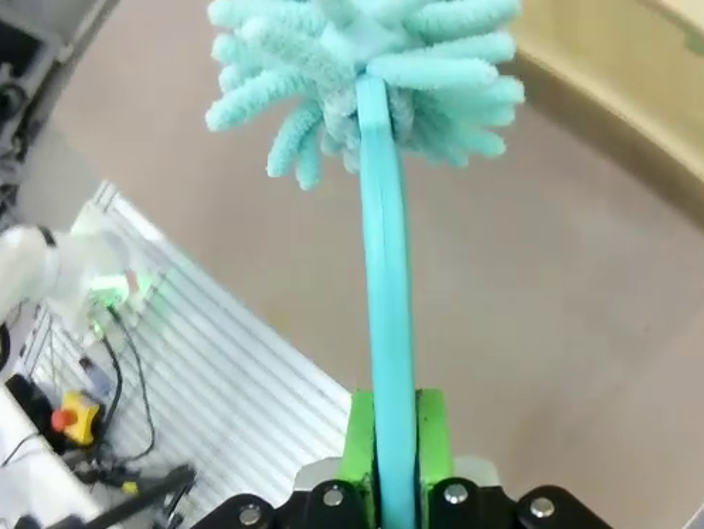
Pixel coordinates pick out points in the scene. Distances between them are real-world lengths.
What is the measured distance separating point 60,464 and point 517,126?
968mm

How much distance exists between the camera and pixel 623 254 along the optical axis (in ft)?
1.757

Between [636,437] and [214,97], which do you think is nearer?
[636,437]

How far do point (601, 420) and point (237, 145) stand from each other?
23.22 inches

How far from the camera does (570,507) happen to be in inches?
3.56

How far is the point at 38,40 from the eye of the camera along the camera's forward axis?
1.833 meters

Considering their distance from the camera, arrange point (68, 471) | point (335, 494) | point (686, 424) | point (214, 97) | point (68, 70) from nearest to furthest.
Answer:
point (335, 494) < point (686, 424) < point (214, 97) < point (68, 471) < point (68, 70)

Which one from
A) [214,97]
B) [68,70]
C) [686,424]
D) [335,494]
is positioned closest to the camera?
[335,494]

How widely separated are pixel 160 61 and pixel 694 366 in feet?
2.859

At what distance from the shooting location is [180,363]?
2.800ft

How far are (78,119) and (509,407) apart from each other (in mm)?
818

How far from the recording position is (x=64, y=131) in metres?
0.793

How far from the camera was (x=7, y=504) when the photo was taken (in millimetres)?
810

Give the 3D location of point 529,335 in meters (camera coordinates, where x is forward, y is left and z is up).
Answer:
(0.564, -0.205, -0.081)

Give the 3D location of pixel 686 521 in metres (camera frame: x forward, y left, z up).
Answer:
(0.488, -0.422, -0.320)

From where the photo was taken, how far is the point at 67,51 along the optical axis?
1981mm

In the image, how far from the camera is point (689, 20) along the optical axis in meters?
0.223

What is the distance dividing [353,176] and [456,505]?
0.561 metres

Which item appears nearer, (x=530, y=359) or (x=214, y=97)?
(x=530, y=359)

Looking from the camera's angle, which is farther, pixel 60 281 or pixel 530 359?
pixel 60 281

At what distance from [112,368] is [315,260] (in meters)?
0.516

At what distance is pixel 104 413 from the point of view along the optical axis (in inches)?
34.91

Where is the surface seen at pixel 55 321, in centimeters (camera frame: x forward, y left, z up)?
(94.0, 62.1, -10.8)
